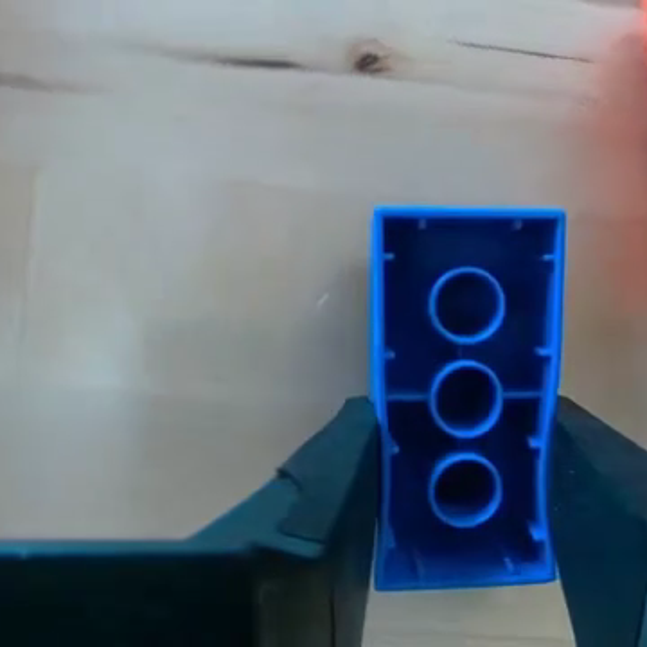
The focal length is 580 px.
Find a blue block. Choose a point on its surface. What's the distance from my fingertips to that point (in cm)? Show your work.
Where the fingertips would meet: pixel (460, 430), depth ≈ 11.0 cm
Blue block: pixel (464, 259), depth ≈ 10.3 cm
Ahead = object depth - fingertip depth = 10.3 - 11.0 = -0.7 cm
Right of the fingertips ≈ 0.0 cm
Down from the fingertips ≈ -3.1 cm
Total distance = √(ahead² + right² + down²) = √((-0.7)² + 0.0² + (-3.1)²) = 3.2 cm
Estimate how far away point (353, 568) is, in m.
0.082
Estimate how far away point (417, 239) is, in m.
0.102
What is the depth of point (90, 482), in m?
0.118
